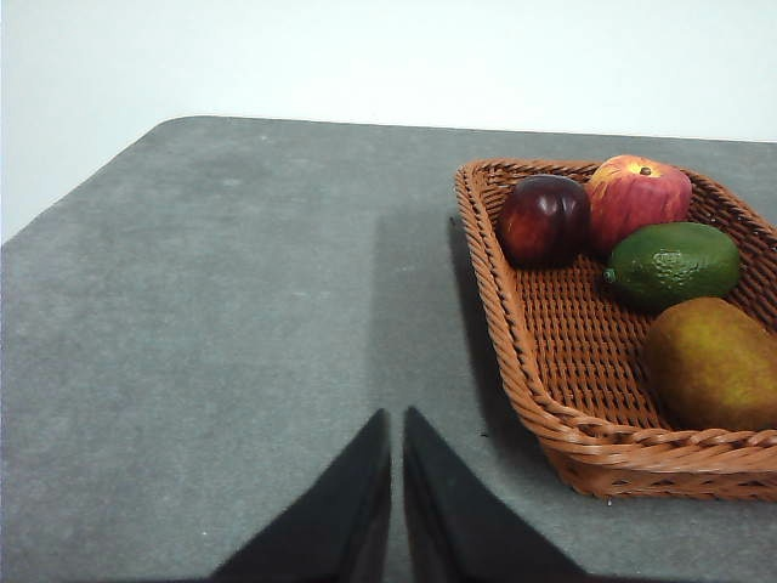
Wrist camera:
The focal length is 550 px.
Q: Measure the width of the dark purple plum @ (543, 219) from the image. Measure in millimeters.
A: My estimate is 61 mm.
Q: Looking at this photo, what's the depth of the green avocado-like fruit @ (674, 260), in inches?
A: Approximately 12.8 in.
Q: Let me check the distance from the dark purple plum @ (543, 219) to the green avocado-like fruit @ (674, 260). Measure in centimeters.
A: Just about 8.2 cm.
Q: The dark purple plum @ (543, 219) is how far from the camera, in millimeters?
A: About 364 mm from the camera.
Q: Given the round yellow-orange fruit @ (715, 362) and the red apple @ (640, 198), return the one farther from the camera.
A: the red apple
